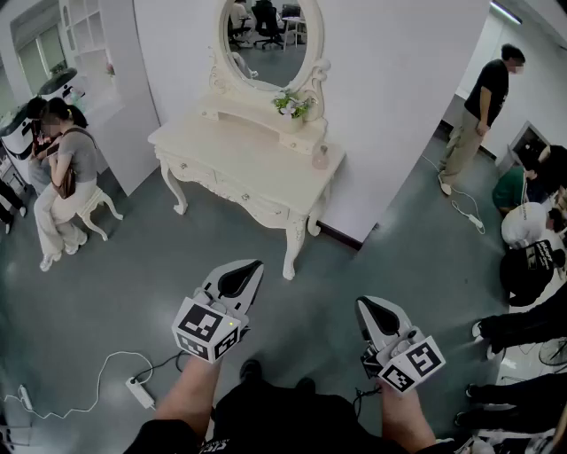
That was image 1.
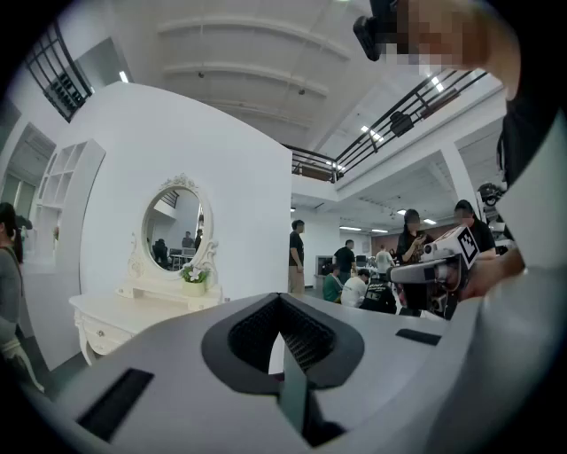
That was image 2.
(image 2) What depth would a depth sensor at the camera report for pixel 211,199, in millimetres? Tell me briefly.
It's 885 millimeters away.

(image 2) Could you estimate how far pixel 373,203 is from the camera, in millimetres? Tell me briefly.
Somewhere near 3135 millimeters.

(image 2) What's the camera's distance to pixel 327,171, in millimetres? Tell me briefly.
3537 millimeters from the camera.

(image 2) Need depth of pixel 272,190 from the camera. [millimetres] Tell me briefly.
1011 millimeters from the camera.

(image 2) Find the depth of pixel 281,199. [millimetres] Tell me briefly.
Its depth is about 1020 millimeters.

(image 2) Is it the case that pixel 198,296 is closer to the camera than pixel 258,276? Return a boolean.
True

